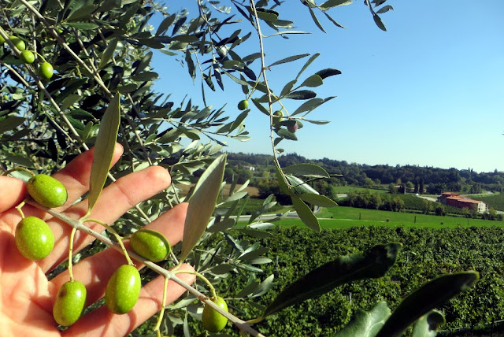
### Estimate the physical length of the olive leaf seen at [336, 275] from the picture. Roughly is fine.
Probably 6 centimeters.

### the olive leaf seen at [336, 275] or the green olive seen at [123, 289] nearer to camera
The olive leaf, I think.

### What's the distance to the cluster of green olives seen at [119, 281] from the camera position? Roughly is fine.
It's 22 centimeters away.

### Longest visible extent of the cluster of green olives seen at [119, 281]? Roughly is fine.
around 11 centimeters

